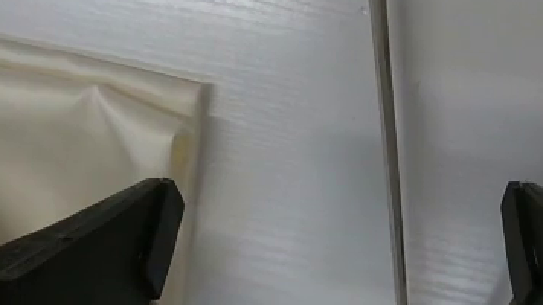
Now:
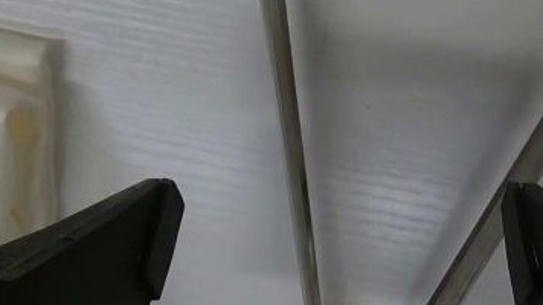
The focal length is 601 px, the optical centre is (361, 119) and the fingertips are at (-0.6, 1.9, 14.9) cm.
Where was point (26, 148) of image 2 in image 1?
[179, 168]
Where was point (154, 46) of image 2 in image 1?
[282, 89]
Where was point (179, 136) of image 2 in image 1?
[296, 163]
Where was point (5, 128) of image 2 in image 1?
[170, 149]
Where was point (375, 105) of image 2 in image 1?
[454, 162]
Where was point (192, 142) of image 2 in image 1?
[307, 169]
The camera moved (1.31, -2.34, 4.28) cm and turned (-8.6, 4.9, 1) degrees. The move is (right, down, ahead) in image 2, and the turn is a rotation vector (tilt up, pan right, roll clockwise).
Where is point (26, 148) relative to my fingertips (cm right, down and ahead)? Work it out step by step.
In image 1: (179, 168)
Lens distortion: small
Without the rotation = (179, 168) rotated by (8.6, -4.9, -1) degrees = (122, 81)
Disparity in x = 122 - 26 = 96 px
Pixels from centre = 122 - 361 = -239 px
Depth = (focal length · move right - pixels from centre · move ahead) / disparity = (601 · 1.31 - (-239) · 4.28) / 96 = (787.31 - (-1022.92)) / 96 = 1810.23 / 96 = 18.9 cm
Right of the camera = (x - centre x) · depth / focal length = (26 - 361) · 18.9 / 601 = -10.5 cm
Down from the camera = (y - centre y) · depth / focal length = (148 - 119) · 18.9 / 601 = 0.9 cm
From the fingertips = (right, down, depth) - fingertips = (-10.5, 0.9, 18.9) - (-0.6, 1.9, 14.9) = (-9.9, -1.0, 4.0) cm
If I closed now, would that point be between the fingertips? no
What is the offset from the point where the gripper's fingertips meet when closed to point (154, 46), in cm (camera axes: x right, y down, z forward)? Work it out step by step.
In image 1: (282, 89)
Lens distortion: small
Without the rotation = (282, 89) rotated by (8.6, -4.9, -1) degrees = (226, -2)
Disparity in x = 226 - 154 = 72 px
Pixels from centre = 226 - 361 = -135 px
Depth = (focal length · move right - pixels from centre · move ahead) / disparity = (601 · 1.31 - (-135) · 4.28) / 72 = (787.31 - (-577.8)) / 72 = 1365.11 / 72 = 19.0 cm
Right of the camera = (x - centre x) · depth / focal length = (154 - 361) · 19.0 / 601 = -6.5 cm
Down from the camera = (y - centre y) · depth / focal length = (46 - 119) · 19.0 / 601 = -2.3 cm
From the fingertips = (right, down, depth) - fingertips = (-6.5, -2.3, 19.0) - (-0.6, 1.9, 14.9) = (-5.9, -4.2, 4.1) cm
If I closed now, would that point be between the fingertips? no
